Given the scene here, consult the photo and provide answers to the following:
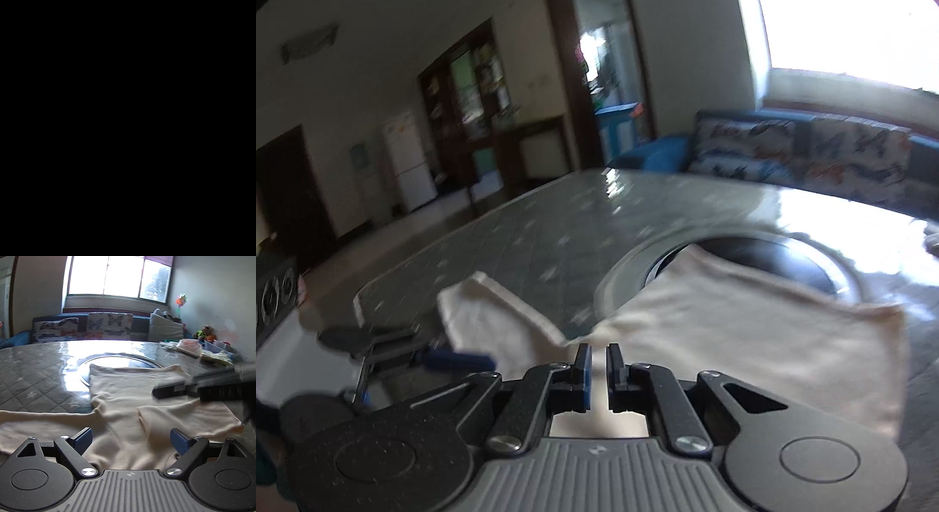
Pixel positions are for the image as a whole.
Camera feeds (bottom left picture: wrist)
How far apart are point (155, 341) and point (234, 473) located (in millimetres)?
2127

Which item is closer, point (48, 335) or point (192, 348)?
point (192, 348)

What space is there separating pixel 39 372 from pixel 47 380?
5.9 cm

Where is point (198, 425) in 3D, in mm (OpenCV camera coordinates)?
(132, 75, 243)

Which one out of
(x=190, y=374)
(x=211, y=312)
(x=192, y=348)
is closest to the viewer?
(x=190, y=374)

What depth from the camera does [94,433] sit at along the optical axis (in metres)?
0.20

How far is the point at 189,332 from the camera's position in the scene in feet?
7.63

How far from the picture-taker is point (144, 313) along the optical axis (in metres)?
2.47

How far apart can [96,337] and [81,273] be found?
5.106ft

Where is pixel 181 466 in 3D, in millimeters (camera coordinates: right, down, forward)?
(28, 42, 63)

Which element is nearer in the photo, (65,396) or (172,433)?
(172,433)

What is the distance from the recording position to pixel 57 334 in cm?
161.1

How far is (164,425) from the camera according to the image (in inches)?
8.32

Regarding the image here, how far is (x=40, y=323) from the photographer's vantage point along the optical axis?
5.060 feet

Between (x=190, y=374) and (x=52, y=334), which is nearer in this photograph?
(x=190, y=374)

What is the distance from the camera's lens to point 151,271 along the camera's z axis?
2369 mm

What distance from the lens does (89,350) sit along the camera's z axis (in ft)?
1.76

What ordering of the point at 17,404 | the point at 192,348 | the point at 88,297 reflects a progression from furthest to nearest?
the point at 88,297 → the point at 192,348 → the point at 17,404

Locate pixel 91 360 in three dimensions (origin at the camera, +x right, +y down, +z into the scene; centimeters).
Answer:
(-11.7, -7.4, 45.4)

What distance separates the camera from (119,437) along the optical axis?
0.20 meters

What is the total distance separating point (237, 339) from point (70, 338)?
2.14 metres

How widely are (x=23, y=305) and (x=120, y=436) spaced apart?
7.456ft

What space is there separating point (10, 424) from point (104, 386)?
21.7 cm
